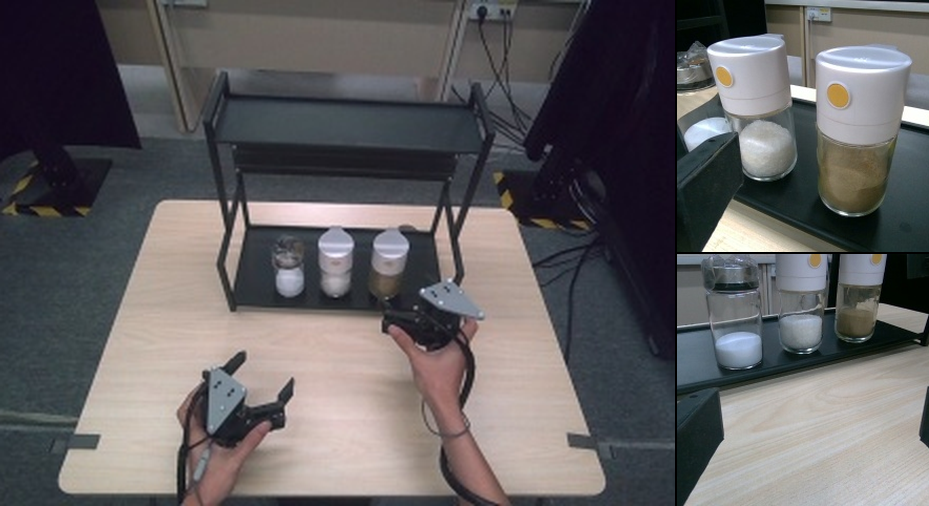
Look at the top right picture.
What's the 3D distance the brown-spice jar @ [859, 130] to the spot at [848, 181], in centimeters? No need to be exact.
5 centimeters
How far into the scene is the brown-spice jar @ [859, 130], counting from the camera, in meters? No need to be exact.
0.14 meters
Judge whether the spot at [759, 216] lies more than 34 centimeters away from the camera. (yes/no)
no
